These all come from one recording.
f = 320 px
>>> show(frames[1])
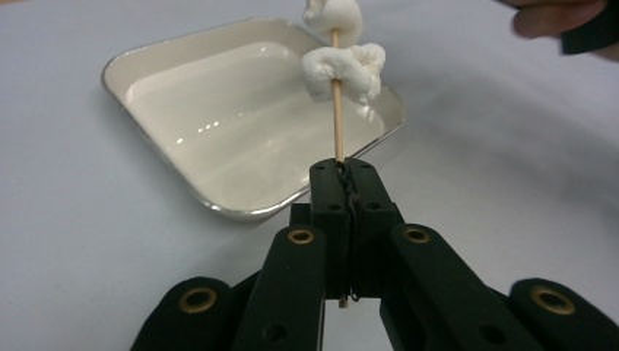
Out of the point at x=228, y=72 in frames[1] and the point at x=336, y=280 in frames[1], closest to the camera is the point at x=336, y=280 in frames[1].
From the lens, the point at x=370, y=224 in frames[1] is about eight centimetres away.
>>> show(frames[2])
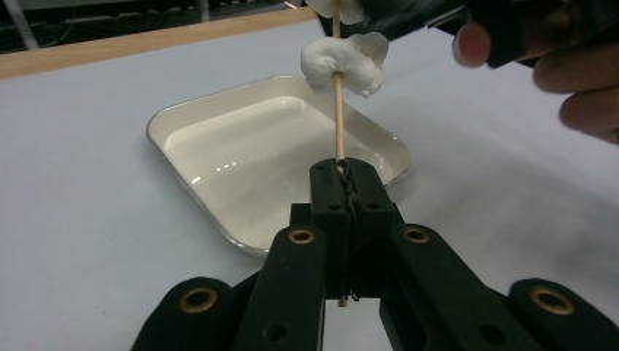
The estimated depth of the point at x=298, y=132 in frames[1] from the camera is twenty-one centimetres.
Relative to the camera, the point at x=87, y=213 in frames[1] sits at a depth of fifteen centimetres.
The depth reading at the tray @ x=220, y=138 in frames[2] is twenty-five centimetres.
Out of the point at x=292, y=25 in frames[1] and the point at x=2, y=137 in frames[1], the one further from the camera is the point at x=292, y=25 in frames[1].
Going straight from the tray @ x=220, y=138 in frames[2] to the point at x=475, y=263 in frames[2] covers twenty centimetres.
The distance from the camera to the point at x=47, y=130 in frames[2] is twenty-three centimetres.
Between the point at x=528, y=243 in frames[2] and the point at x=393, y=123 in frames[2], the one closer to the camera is the point at x=528, y=243 in frames[2].
